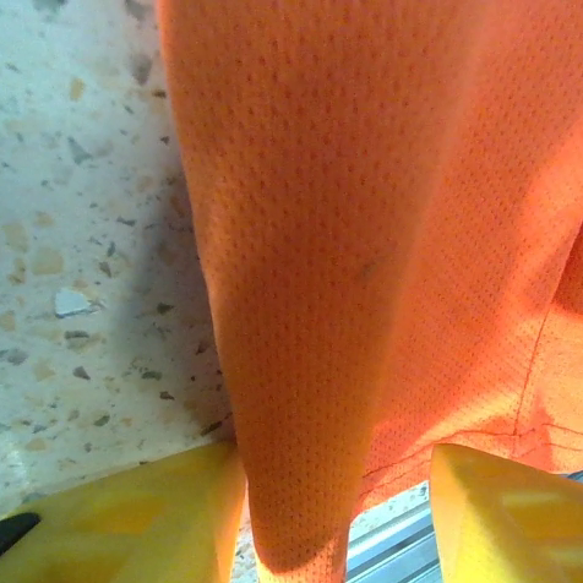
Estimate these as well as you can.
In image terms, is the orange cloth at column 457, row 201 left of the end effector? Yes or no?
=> No.
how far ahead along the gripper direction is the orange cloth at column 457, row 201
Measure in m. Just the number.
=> 0.010
